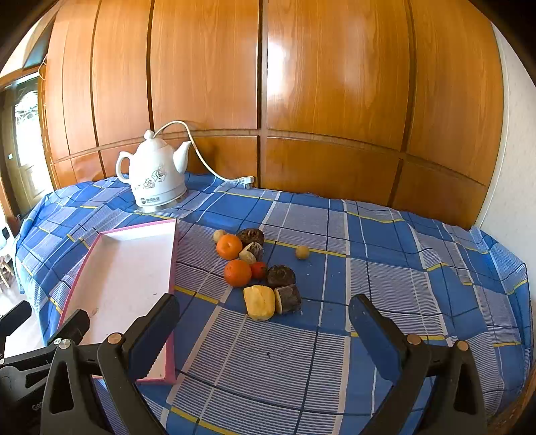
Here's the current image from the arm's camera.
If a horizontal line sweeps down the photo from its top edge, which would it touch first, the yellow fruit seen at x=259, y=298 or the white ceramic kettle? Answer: the white ceramic kettle
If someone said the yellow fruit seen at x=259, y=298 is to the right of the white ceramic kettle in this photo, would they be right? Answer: yes
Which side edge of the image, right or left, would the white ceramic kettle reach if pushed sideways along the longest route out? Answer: right
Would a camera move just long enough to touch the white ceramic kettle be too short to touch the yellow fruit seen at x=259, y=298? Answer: no
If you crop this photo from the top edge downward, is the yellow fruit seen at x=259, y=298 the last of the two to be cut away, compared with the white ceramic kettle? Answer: yes
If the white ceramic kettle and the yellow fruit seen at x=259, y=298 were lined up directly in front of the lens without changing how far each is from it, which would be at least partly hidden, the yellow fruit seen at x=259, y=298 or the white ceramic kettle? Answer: the white ceramic kettle
